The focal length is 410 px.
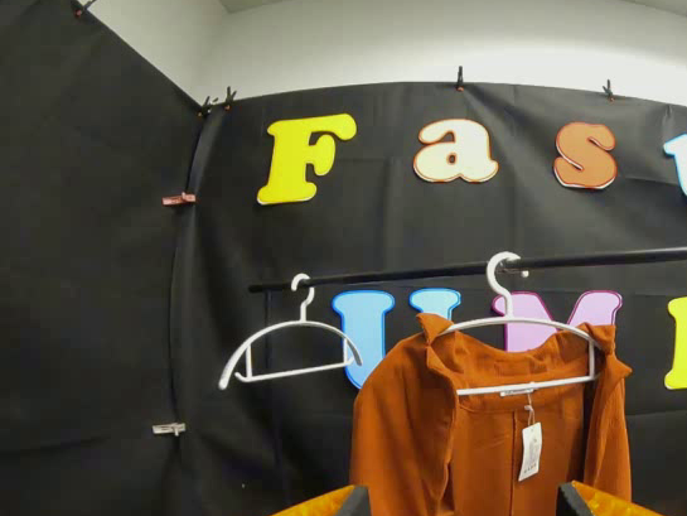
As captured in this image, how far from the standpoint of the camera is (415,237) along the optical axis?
1141 mm

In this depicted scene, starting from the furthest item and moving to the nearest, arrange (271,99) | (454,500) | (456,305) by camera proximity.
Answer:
1. (271,99)
2. (456,305)
3. (454,500)

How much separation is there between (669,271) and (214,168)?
1.50 metres

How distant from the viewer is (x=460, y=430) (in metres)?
0.52

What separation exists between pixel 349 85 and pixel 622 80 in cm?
96.6

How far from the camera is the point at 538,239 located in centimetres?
99.8

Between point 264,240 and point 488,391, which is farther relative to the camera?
point 264,240

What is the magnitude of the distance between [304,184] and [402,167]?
31.1cm

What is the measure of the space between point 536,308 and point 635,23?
59.43 inches

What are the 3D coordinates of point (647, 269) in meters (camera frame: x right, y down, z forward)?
(0.810, 0.012, 0.864)

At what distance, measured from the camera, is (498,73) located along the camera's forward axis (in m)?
1.22

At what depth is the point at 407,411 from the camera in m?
0.53

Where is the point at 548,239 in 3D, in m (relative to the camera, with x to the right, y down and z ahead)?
(0.546, -0.070, 0.984)

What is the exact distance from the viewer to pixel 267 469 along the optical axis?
1.10 meters

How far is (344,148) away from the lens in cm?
125.7

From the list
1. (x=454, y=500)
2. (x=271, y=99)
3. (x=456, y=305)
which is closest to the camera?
(x=454, y=500)

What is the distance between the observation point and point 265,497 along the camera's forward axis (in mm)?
1080

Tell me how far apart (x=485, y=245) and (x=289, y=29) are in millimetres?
1437

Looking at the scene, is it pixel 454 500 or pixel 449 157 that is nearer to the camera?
pixel 454 500

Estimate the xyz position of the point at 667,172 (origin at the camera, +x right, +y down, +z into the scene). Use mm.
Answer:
(911, -332, 879)

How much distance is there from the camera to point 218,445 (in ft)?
3.74

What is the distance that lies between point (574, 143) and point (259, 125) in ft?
3.43

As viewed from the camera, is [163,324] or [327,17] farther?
[327,17]
